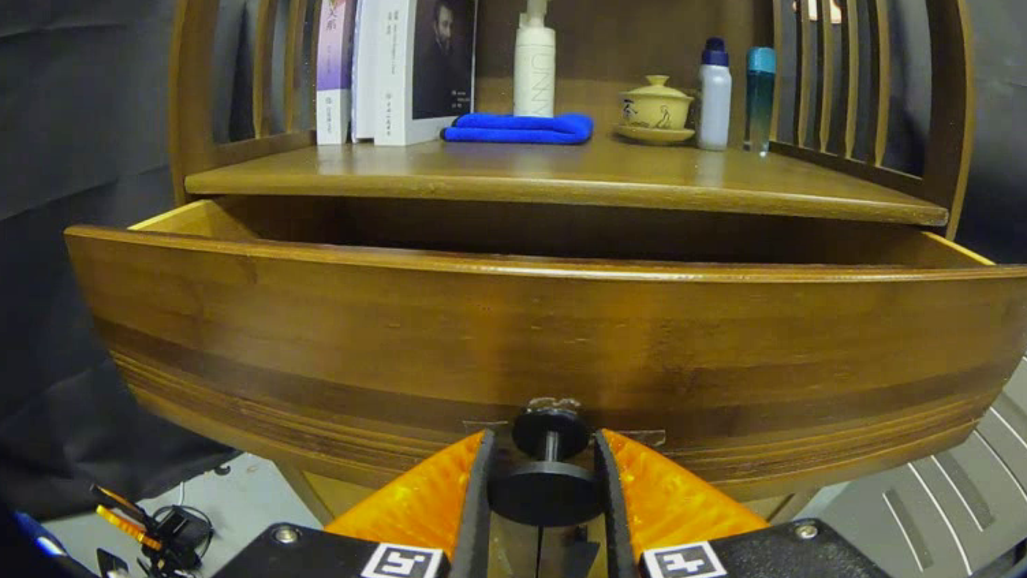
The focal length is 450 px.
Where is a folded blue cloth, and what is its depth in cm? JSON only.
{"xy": [521, 130], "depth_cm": 41.2}
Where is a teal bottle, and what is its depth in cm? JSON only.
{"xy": [761, 96], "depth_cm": 44.6}
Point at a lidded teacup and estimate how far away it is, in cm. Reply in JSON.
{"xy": [657, 107], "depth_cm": 42.6}
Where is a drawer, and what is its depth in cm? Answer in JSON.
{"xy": [560, 351], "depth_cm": 12.3}
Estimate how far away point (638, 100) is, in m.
0.431
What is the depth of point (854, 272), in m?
0.114
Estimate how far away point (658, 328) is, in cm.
11.9
